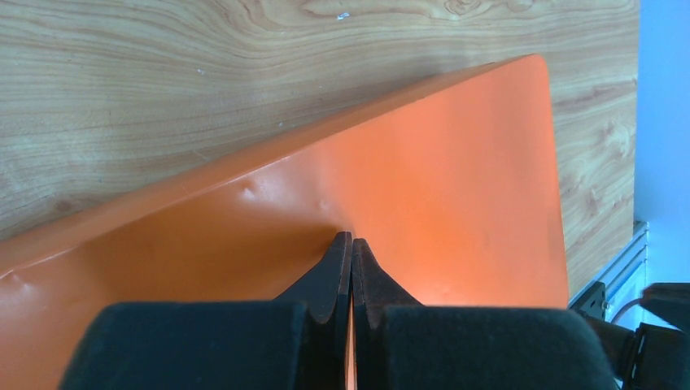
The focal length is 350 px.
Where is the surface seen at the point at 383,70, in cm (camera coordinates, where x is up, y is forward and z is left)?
(8.8, 24.0, -2.2)

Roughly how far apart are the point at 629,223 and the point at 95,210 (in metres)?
0.704

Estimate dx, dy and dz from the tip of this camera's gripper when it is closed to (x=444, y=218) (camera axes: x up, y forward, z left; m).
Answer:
(0.008, 0.034, -0.049)

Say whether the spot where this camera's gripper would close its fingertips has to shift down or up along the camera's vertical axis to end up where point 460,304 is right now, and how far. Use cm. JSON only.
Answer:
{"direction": "down", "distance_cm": 4.2}

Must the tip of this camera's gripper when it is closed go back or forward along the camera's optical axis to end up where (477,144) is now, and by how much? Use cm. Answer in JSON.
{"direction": "forward", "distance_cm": 4.0}

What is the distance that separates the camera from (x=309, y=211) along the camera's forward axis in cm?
13.9

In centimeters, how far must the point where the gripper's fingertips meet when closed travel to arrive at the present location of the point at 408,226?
3.5

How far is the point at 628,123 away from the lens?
517 mm

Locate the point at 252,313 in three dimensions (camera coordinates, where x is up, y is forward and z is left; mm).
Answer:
(-11, 33, 9)

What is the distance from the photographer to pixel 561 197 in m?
0.417

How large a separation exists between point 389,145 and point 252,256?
0.246 feet

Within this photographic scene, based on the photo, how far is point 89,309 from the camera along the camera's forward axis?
0.104 meters

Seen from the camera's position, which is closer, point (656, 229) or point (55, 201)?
point (55, 201)

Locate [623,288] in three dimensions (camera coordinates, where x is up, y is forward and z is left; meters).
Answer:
(-0.153, 0.588, -0.461)

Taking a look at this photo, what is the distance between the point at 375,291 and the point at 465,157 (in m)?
0.123

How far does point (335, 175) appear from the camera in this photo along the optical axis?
14.4 centimetres

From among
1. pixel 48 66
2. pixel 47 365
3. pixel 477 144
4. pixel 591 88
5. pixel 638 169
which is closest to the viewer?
pixel 47 365

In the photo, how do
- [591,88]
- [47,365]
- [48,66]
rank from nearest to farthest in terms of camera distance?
[47,365] → [48,66] → [591,88]

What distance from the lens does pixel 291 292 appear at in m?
0.085

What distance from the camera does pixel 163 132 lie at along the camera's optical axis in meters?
0.167

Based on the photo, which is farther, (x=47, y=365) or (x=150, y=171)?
(x=150, y=171)

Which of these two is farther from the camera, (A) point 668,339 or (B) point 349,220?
(A) point 668,339

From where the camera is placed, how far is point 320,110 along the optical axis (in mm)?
216

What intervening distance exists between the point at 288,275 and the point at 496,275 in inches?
5.47

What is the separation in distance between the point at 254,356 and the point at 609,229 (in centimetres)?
62.9

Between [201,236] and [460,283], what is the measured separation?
0.465ft

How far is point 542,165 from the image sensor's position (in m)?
0.227
